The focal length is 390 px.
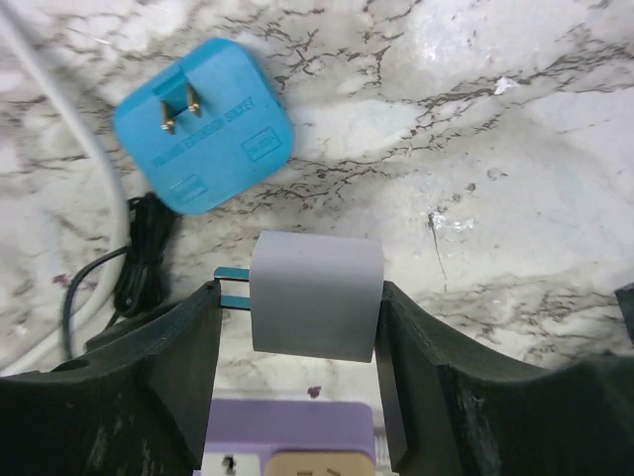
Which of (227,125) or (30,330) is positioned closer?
(227,125)

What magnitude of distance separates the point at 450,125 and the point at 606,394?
151mm

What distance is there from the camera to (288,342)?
13.2 cm

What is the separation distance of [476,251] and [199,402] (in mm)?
145

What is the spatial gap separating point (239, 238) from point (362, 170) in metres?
0.069

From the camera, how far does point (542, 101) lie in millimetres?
164

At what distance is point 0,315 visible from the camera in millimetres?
215

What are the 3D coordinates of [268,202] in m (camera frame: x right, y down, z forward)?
(-0.024, -0.018, 0.185)

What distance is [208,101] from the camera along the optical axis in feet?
0.497

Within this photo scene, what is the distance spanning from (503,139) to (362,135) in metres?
0.063

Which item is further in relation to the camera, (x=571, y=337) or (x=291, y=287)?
(x=571, y=337)

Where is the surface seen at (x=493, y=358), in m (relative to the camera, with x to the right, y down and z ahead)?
(0.034, 0.023, 0.077)

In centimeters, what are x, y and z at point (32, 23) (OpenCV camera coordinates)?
(-11.8, -8.9, 15.8)

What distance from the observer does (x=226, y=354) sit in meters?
0.221

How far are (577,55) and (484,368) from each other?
5.97 inches

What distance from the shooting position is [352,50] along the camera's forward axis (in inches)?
6.26

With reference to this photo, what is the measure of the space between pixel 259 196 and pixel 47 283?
0.127 m

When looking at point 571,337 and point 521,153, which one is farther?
point 571,337

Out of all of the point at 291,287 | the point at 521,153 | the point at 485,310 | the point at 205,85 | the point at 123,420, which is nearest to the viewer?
the point at 123,420

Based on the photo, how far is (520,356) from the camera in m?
0.216

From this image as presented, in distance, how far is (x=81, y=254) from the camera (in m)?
0.199

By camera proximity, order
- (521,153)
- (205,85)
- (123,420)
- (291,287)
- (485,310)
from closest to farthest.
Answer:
(123,420)
(291,287)
(205,85)
(521,153)
(485,310)

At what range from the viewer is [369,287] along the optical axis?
0.120 metres
